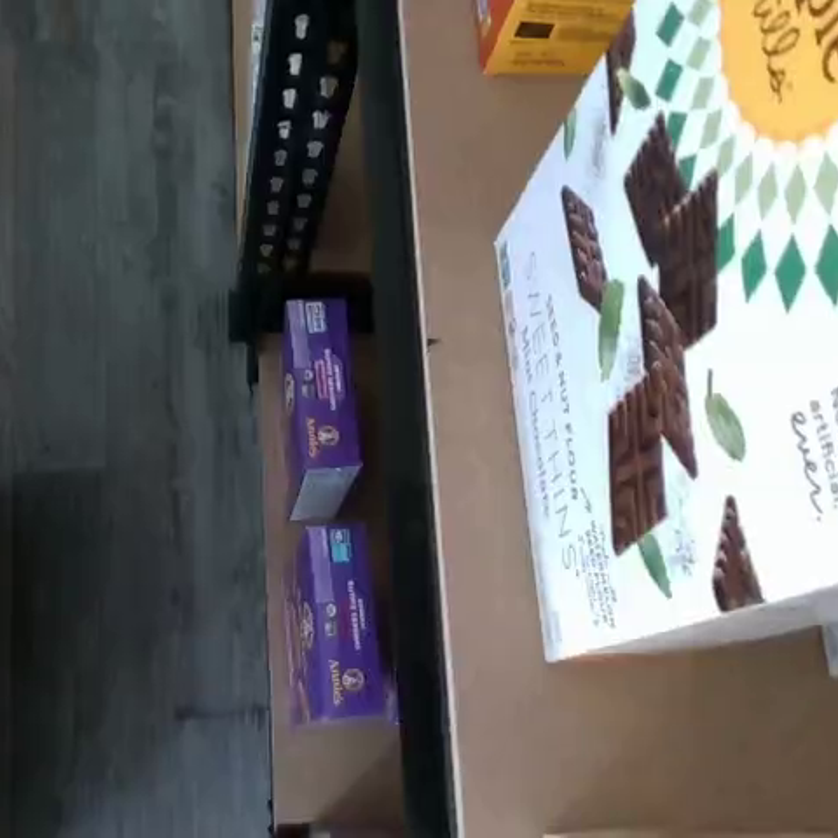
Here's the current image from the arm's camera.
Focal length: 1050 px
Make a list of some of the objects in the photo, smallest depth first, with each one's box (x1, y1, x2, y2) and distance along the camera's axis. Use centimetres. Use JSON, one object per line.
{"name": "purple box", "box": [285, 524, 396, 725], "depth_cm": 74.1}
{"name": "purple box", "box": [283, 300, 361, 520], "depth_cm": 78.7}

